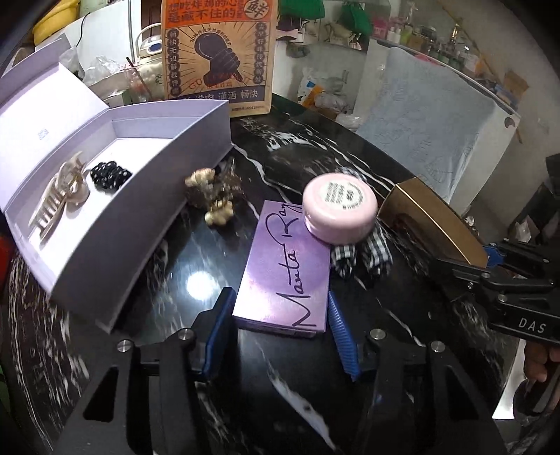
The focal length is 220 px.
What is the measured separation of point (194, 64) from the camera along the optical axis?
19.2cm

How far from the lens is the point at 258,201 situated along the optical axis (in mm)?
178

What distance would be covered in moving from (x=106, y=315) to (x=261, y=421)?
113mm

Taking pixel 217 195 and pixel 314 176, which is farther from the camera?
pixel 314 176

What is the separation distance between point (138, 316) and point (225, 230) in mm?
90

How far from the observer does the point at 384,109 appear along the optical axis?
59.8cm

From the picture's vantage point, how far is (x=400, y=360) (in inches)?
2.29

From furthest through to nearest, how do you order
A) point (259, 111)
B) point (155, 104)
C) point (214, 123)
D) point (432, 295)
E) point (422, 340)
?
point (259, 111), point (155, 104), point (214, 123), point (432, 295), point (422, 340)

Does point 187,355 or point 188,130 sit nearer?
point 187,355

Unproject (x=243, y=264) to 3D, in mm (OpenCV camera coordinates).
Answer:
(-24, 18, 142)

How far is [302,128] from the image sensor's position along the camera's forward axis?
27.1 centimetres

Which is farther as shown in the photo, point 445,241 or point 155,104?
point 155,104

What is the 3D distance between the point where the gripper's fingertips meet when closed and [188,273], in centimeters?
6.2

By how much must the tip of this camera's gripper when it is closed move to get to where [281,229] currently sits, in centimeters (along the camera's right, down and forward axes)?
(0.2, -4.0, 0.9)

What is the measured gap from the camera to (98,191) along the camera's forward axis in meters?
0.173

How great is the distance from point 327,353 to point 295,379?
0.96 inches

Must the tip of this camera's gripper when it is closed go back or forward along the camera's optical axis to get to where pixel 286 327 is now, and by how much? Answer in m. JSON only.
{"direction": "back", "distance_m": 0.026}

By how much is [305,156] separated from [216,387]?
0.226 m

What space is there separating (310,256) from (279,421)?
0.329ft

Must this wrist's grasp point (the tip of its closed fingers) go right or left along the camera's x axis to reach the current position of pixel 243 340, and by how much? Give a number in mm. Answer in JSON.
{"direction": "left", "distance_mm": 20}

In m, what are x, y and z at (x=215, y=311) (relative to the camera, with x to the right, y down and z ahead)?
(-0.031, 0.036, 0.095)

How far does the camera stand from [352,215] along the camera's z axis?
0.119 m

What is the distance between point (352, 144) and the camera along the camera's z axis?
0.846 feet

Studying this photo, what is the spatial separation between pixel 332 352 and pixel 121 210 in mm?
151

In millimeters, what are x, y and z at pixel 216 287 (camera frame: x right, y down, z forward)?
(-40, 32, 131)

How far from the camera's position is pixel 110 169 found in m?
0.156

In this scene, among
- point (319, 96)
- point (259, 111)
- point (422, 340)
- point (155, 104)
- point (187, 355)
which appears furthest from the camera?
point (319, 96)
